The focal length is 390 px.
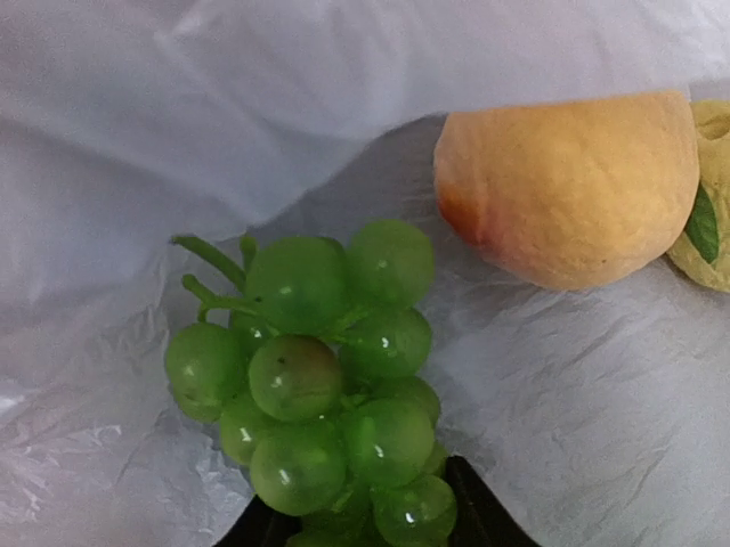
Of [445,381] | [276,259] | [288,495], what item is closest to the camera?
[288,495]

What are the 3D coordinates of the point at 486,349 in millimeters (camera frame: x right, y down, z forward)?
(37, 25, 118)

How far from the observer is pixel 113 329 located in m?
0.123

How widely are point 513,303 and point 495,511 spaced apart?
74 millimetres

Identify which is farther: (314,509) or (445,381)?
(445,381)

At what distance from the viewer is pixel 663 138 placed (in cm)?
7.5

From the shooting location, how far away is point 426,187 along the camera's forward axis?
0.446ft

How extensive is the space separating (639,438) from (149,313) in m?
0.184

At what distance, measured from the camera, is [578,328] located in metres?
0.120

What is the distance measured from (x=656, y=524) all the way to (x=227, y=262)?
0.190m

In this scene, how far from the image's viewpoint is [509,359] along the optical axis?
11.7cm

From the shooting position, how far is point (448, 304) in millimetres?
123

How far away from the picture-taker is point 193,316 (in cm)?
12.2

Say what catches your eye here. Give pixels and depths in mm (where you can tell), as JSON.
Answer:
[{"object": "plastic bag", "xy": [137, 137]}, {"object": "peach", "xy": [565, 188], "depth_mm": 78}, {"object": "leaf", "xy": [704, 233]}]

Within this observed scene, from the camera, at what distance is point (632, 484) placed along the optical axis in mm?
103

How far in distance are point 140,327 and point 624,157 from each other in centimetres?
15.8

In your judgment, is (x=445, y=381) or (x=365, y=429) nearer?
(x=365, y=429)

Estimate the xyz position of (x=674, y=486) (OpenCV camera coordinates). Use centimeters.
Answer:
(11.8, 8.4, 10.1)
